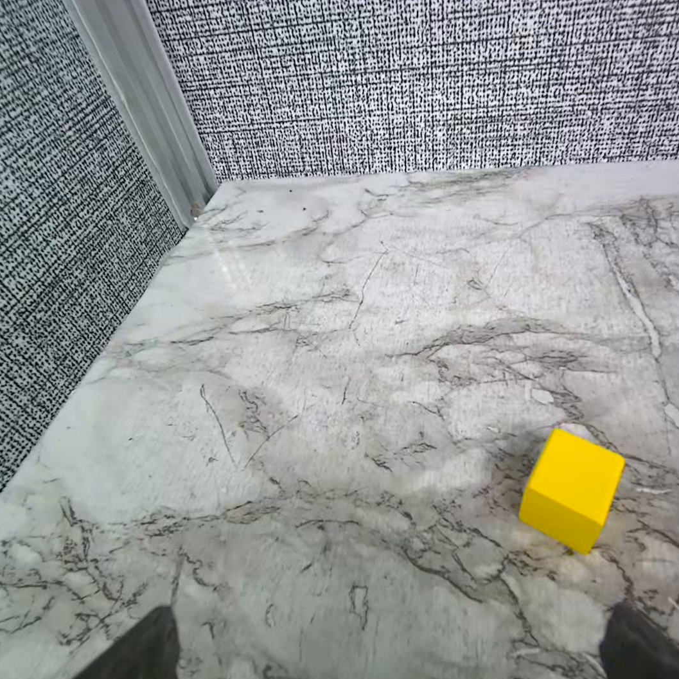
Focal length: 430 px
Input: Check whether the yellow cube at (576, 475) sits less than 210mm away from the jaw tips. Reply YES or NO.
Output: YES
